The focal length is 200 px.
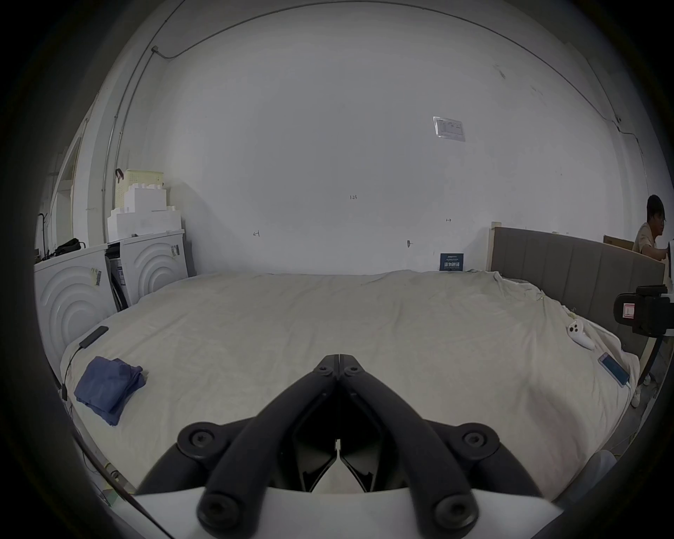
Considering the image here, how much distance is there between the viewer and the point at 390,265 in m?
1.217

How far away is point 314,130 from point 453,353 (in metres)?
1.340

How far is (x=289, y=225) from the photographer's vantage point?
1.212 m

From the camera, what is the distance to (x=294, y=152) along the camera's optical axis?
1.099 meters

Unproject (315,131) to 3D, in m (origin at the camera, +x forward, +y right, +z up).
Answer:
(1.055, -0.137, 0.872)

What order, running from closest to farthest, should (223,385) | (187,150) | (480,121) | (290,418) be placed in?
(290,418)
(223,385)
(480,121)
(187,150)

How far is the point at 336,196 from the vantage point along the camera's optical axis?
114.7 cm

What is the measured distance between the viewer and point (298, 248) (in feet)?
4.071

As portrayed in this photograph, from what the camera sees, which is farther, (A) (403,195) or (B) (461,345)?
(A) (403,195)

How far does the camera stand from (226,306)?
696 mm

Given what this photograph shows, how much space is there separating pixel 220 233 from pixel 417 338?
54.77 inches

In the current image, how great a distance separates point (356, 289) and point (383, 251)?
42.6 centimetres

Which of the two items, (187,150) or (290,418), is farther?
(187,150)

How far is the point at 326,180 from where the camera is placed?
1129 millimetres

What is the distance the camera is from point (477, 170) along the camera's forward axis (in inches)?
39.77

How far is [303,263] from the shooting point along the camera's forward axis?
49.67 inches

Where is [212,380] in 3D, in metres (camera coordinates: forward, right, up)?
(0.330, -0.269, -0.237)

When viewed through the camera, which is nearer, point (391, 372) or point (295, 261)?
point (391, 372)

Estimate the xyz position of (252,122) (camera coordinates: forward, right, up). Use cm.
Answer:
(105.5, -59.5, 102.9)

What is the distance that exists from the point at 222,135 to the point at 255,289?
1.195m

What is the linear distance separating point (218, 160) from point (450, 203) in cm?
161.9

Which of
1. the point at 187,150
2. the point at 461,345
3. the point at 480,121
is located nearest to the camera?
the point at 461,345

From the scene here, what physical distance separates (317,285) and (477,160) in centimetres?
132.4
